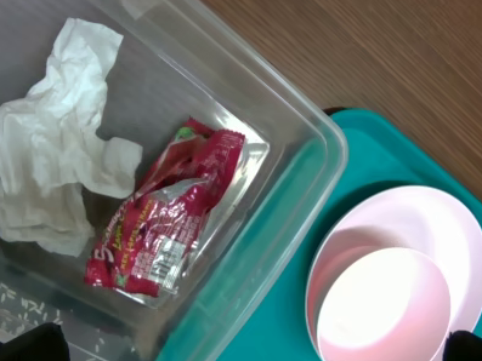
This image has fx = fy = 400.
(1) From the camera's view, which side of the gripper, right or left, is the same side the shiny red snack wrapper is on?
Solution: left
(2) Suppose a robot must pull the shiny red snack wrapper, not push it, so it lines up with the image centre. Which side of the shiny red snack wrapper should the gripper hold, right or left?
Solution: right
